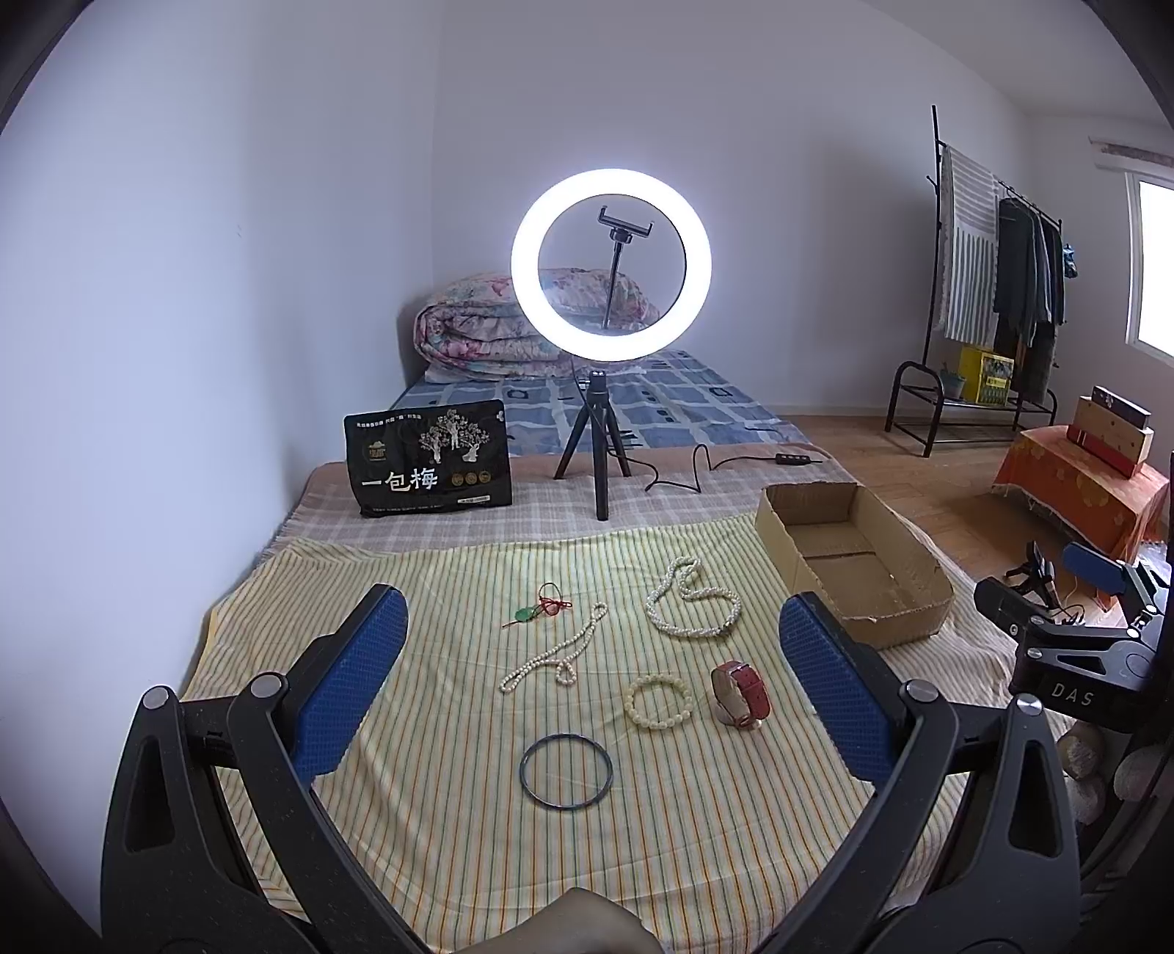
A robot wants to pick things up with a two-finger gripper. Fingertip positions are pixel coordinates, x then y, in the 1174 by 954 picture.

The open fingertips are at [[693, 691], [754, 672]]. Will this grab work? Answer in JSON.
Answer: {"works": true}

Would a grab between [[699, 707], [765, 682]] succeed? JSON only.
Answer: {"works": true}

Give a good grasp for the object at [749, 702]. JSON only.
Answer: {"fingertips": [[700, 673], [767, 733]]}

